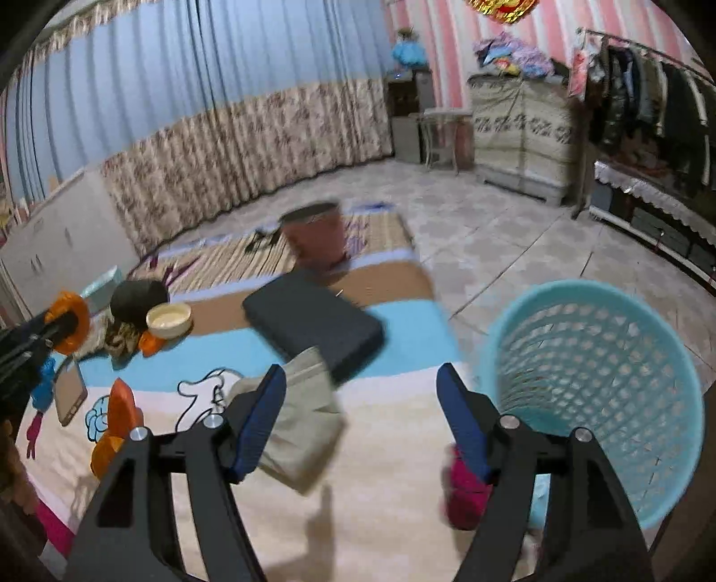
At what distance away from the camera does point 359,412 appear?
0.609 ft

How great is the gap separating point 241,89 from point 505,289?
2435 millimetres

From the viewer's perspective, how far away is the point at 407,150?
2.558 meters

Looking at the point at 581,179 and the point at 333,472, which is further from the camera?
the point at 581,179

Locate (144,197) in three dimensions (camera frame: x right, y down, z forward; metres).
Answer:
(-1.763, -0.794, 1.655)

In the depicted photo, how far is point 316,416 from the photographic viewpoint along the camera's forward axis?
16.2 centimetres

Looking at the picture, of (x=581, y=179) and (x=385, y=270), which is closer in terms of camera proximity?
(x=385, y=270)

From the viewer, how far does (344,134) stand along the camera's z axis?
2.464m

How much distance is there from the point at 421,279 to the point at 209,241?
1.381 ft

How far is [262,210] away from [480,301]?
180.2cm

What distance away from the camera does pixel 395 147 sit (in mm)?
2679

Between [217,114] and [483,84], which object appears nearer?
[483,84]

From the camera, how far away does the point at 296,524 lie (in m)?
0.122

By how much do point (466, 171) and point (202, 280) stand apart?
2.455m

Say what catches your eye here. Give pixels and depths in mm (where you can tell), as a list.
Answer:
- basket (590, 394)
- blanket (394, 514): 123 mm
- beige crumpled tissue (300, 430): 154 mm

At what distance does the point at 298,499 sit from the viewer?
0.136m

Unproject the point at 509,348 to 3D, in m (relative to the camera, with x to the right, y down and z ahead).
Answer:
(0.123, 0.045, 0.198)

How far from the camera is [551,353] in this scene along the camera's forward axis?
263 mm
